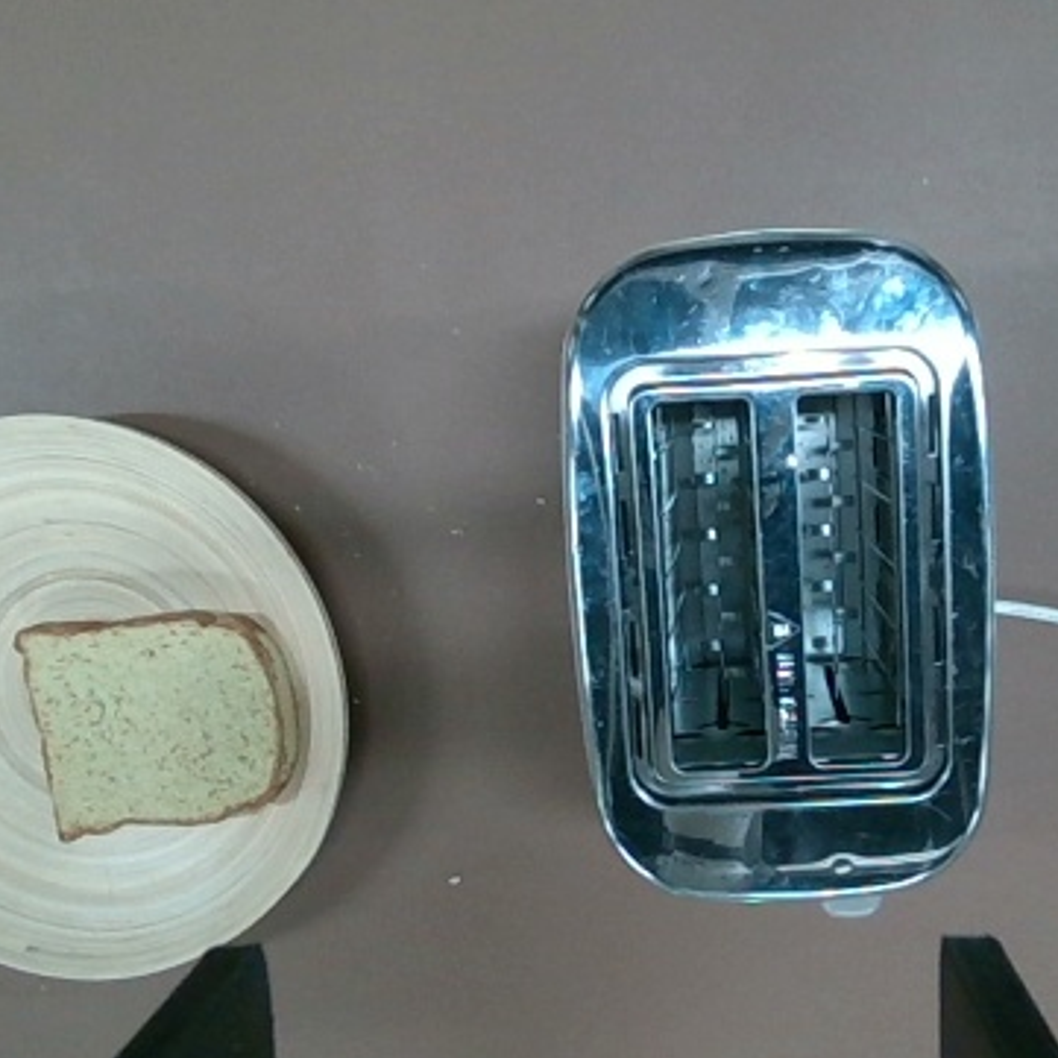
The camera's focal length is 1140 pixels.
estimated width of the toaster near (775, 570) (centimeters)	16
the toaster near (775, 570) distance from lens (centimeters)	42
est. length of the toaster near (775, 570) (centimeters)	25
